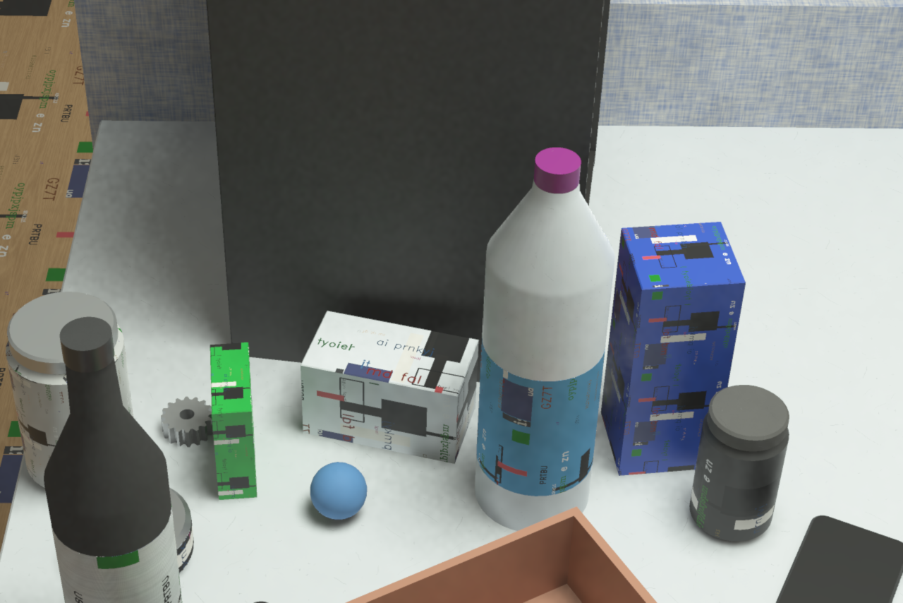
Guess how far the bottle at [542, 349] is from the lens. Give it in m. 1.21 meters.
Tell me the distance from the viewpoint to the box at [389, 386]. Give it in m. 1.34 meters.
Of the two, pixel [156, 515] and pixel [822, 536], which one is farther back? Pixel [822, 536].
